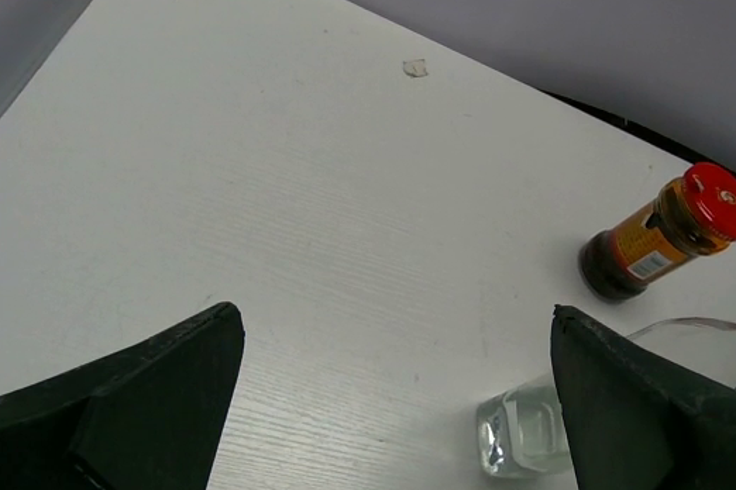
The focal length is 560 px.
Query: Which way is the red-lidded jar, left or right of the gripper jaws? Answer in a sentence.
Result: With the gripper as reference, the red-lidded jar sits to the right.
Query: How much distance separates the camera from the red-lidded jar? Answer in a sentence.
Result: The red-lidded jar appears at a camera distance of 15.6 inches.
